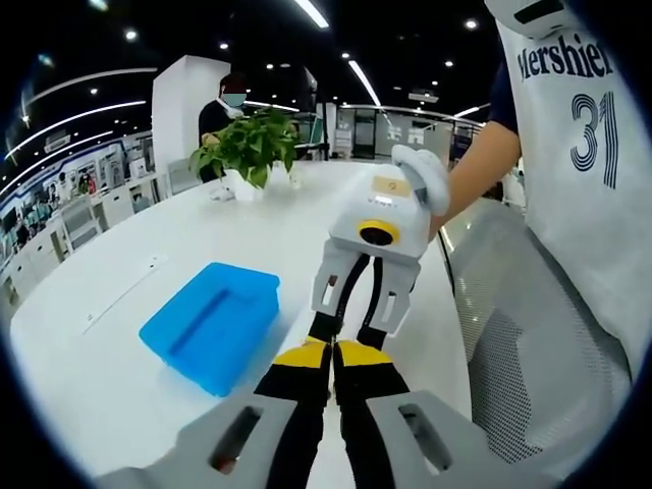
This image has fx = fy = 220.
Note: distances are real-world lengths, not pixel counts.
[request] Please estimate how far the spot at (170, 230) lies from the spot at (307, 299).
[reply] Roughly 0.510m.
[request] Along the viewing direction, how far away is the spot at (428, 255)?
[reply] Depth: 0.413m.
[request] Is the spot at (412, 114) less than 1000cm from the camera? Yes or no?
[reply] Yes.
